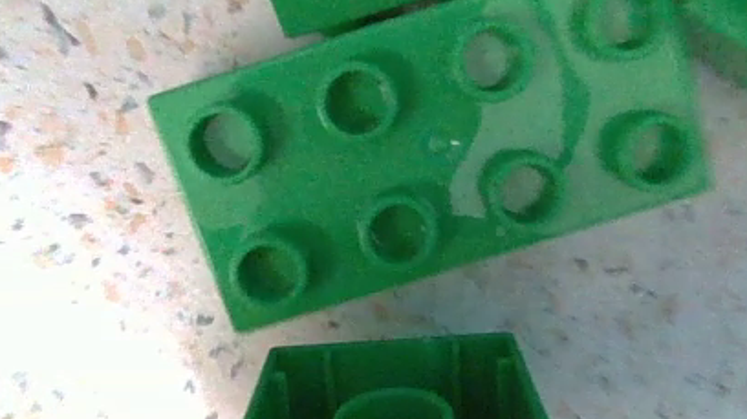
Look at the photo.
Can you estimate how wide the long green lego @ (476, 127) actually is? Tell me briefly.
Looks like 3.0 cm.

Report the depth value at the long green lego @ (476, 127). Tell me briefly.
It's roughly 8.6 cm from the lens.

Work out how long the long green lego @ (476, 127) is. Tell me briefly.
Best guess, 6.2 cm.

